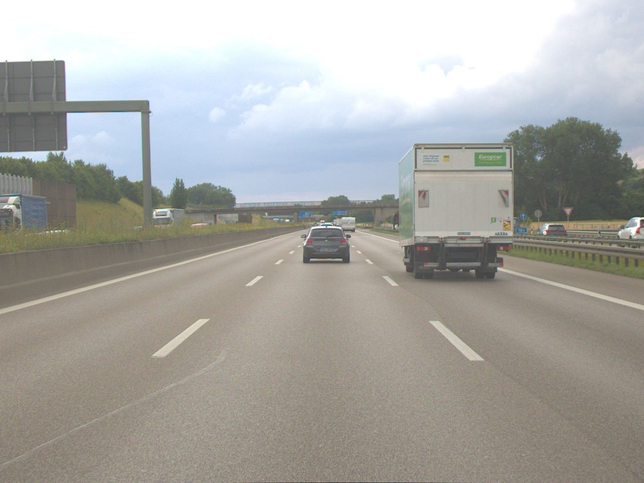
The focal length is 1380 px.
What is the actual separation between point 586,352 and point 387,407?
5220mm

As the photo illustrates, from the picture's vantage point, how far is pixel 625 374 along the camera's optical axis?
13654 millimetres

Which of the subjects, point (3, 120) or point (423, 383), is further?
point (3, 120)

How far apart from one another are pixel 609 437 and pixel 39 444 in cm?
394

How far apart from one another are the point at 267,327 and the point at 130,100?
4731 cm

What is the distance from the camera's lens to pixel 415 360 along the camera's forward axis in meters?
14.9

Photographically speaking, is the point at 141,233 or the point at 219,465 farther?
the point at 141,233

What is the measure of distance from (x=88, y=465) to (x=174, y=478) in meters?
0.70

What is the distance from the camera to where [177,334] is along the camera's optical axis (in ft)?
60.1

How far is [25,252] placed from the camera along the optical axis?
28.0m

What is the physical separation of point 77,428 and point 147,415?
76 cm

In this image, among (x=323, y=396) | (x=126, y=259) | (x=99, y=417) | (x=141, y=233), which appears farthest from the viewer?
(x=141, y=233)

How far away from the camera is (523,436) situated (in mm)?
9650

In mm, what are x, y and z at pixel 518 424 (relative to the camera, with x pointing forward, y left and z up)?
(10254, -1461, -1353)

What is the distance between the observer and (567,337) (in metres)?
17.9

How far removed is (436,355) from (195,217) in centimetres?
5682

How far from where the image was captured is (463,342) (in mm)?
17192

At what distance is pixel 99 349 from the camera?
16.3 metres

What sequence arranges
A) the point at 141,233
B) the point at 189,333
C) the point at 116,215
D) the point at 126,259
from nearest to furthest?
1. the point at 189,333
2. the point at 126,259
3. the point at 141,233
4. the point at 116,215

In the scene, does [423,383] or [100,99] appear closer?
[423,383]

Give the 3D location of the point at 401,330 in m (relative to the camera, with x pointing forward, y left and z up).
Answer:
(19.08, -1.11, -1.22)

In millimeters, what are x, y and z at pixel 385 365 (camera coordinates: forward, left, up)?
(14503, -669, -1299)

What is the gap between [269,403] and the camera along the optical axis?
11394mm
